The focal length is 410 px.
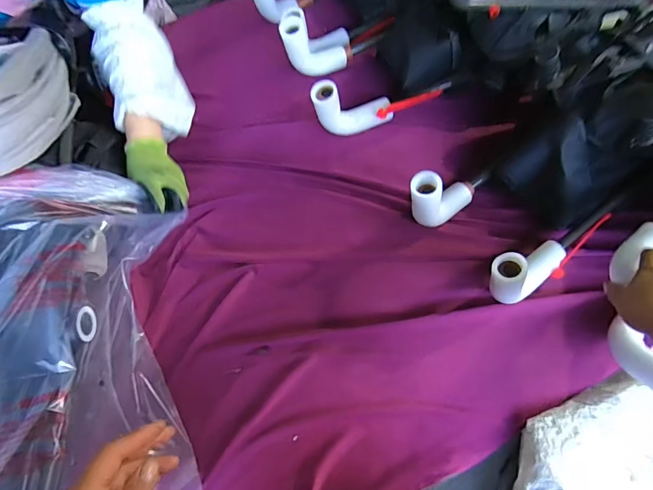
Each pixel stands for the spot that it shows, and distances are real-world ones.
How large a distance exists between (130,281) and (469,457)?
641 mm

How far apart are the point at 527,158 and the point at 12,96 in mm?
835

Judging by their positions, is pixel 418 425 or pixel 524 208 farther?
pixel 524 208

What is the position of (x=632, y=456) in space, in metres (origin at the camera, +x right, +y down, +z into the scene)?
(0.462, 0.320, 0.616)

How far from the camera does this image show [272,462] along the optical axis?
2.071 ft

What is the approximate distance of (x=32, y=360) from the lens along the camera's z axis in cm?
55.0

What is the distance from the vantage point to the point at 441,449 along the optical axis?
24.38 inches

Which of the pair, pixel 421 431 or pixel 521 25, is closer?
pixel 421 431

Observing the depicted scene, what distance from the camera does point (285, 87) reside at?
97.3 cm

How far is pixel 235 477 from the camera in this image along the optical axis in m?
0.62

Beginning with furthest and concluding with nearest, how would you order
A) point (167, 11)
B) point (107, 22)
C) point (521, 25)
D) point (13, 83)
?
point (167, 11) → point (521, 25) → point (107, 22) → point (13, 83)

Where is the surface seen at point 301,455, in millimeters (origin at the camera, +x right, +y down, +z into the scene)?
(-39, 327, 633)

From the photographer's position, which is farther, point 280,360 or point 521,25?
point 521,25

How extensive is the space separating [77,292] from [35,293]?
49mm

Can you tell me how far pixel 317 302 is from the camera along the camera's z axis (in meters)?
0.77

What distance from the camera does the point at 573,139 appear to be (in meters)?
0.73

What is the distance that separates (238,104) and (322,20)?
0.34 m

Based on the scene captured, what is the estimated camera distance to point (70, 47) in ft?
2.34

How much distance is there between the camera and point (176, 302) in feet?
2.53

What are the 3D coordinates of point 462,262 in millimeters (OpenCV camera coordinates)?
(254, 33, 762)

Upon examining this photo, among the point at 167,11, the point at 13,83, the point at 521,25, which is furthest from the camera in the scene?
the point at 167,11

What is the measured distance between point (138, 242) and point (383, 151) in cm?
55.1

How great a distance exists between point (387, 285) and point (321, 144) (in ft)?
1.19
